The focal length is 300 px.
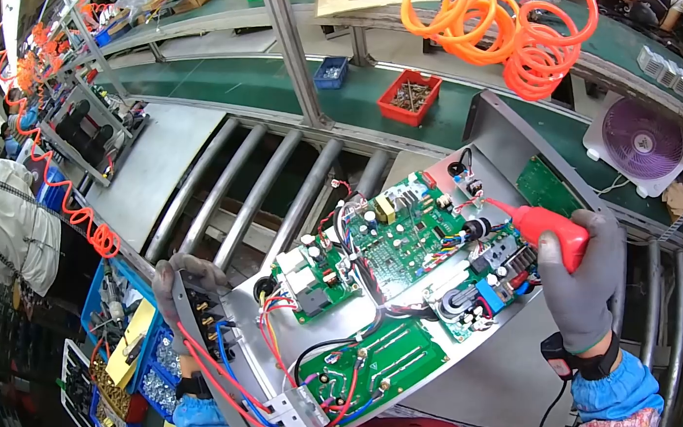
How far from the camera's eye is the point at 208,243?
44.81 inches

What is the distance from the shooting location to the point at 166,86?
132.6 centimetres

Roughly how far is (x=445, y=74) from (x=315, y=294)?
891 mm

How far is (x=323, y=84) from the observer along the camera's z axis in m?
0.970

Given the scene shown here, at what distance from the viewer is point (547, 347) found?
27.3cm

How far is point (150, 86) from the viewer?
1370 mm

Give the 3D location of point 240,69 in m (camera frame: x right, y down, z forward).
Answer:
(-0.487, -0.644, 1.211)

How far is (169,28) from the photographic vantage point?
0.774m

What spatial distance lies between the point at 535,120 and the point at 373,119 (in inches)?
20.87

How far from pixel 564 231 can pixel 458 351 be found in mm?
198

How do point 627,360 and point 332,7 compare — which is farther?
point 332,7

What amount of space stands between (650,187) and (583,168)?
0.262 meters

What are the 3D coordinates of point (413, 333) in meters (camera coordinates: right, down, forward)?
(0.085, 0.150, 0.348)

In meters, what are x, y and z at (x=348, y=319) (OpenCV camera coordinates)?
(0.007, 0.140, 0.382)

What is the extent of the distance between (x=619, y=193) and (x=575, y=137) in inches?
9.05

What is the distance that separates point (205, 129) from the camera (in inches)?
40.86

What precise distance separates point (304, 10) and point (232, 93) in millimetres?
666

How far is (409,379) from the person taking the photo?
0.325 m

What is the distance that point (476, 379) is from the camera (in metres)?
0.518
